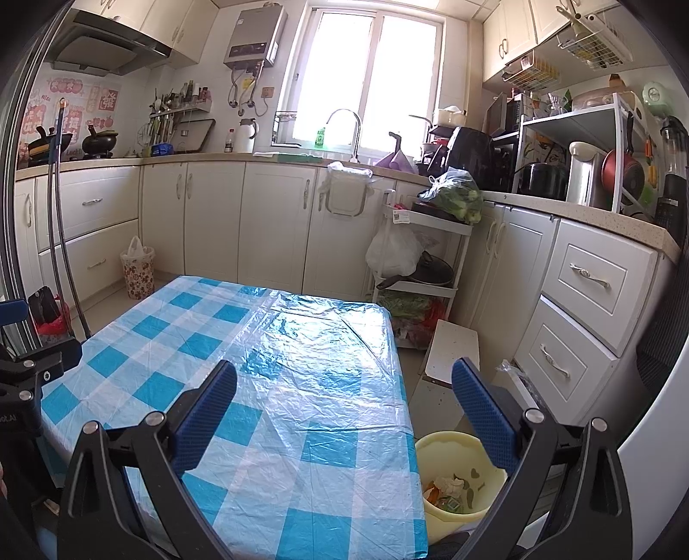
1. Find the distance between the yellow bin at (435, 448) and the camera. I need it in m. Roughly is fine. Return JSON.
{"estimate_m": 0.47}
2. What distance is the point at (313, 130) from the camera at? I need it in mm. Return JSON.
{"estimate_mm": 1604}
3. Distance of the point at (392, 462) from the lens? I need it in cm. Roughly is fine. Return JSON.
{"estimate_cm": 23}
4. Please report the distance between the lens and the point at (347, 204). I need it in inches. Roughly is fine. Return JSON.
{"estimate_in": 43}
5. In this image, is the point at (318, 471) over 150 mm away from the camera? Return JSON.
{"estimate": true}
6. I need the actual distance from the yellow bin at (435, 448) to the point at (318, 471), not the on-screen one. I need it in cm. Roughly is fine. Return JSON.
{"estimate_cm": 38}
